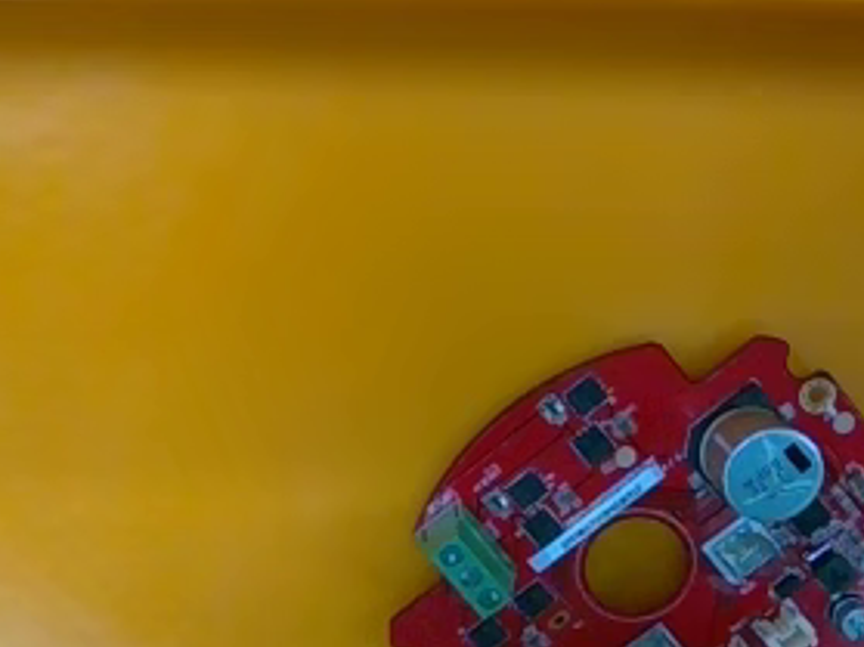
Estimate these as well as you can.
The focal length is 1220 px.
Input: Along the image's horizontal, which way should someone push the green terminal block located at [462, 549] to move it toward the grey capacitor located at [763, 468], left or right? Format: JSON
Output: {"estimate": "right"}
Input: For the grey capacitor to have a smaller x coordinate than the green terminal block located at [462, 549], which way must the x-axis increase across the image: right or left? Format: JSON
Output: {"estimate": "left"}
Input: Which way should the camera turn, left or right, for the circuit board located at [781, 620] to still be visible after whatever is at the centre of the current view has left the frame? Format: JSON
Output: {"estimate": "right"}
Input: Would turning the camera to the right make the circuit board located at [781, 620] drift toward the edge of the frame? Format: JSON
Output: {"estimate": "no"}
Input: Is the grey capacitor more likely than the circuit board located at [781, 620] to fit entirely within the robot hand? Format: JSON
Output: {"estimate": "yes"}
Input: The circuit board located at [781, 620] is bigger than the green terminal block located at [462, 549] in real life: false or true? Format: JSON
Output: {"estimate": "true"}
